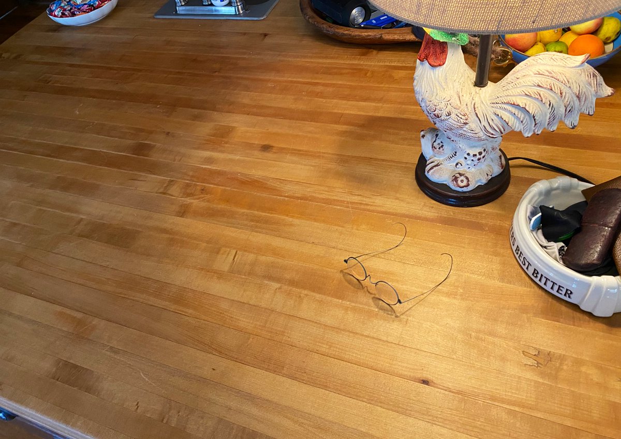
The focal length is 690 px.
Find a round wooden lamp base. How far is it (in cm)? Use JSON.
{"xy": [463, 196], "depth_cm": 106.1}
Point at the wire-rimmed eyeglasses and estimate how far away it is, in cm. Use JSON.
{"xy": [384, 286], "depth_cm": 100.4}
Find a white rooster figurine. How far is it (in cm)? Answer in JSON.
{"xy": [494, 108], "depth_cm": 92.4}
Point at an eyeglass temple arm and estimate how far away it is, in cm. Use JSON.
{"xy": [387, 249], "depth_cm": 104.6}
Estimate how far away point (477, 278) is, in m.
0.99
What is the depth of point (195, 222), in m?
1.15
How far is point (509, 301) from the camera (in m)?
0.96
